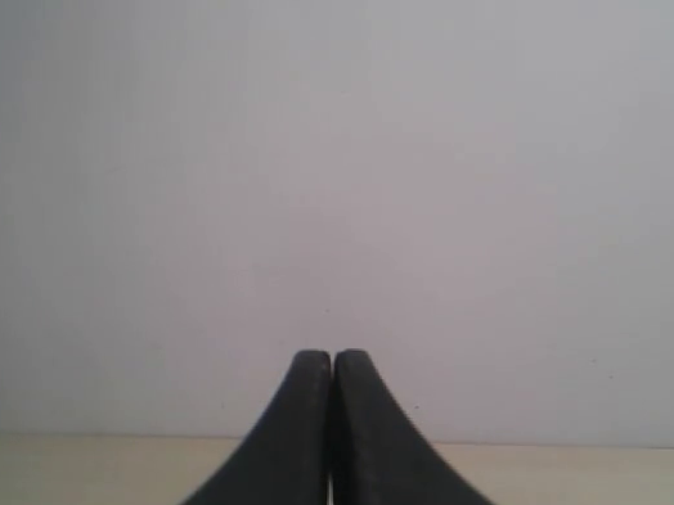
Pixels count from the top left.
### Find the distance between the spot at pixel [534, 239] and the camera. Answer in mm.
610 mm

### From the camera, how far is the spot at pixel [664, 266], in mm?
594 mm

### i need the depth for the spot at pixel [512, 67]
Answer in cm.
57.1 cm

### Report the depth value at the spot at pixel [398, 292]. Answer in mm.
655 mm

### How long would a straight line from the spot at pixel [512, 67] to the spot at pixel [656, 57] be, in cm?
11.8 cm

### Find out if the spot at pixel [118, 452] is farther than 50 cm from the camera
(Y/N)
Y

